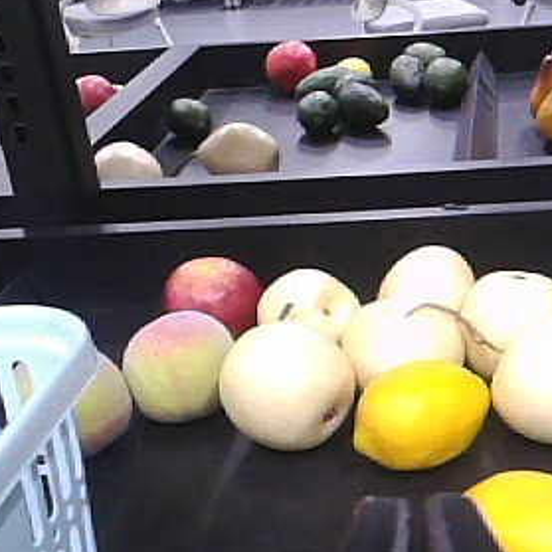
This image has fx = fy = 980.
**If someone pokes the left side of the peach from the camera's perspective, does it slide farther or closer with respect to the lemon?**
closer

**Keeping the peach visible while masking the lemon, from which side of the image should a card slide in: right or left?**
right

